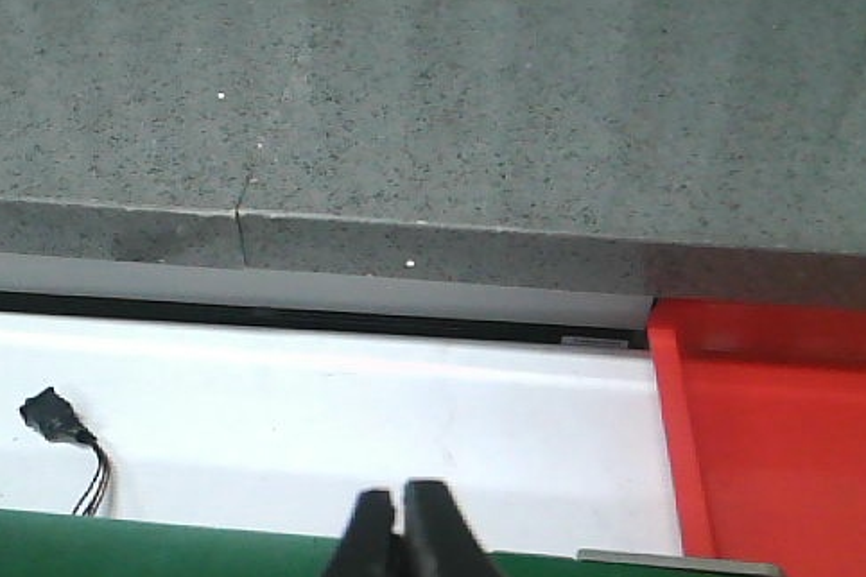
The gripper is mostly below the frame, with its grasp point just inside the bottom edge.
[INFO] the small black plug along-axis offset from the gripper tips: 32.8 centimetres.
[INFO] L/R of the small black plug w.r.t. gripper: Left.
